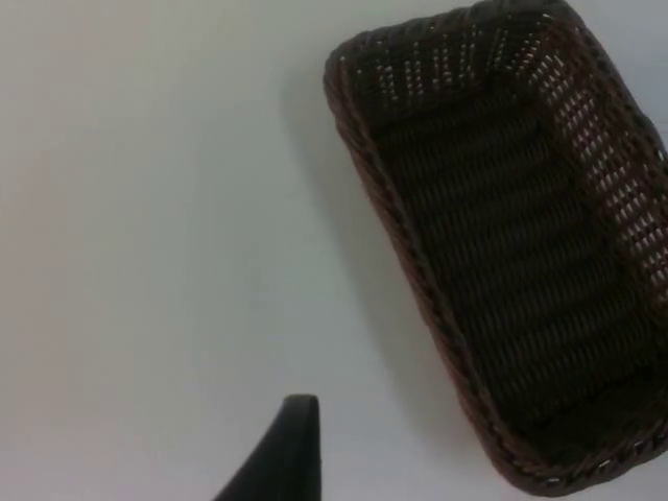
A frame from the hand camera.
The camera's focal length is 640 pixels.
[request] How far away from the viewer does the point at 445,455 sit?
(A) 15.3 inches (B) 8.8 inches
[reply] A
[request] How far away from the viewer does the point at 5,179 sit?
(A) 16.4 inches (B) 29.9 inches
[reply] A
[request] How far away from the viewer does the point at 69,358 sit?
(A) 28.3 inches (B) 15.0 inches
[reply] B
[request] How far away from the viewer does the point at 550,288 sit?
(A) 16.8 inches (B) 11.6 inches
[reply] A
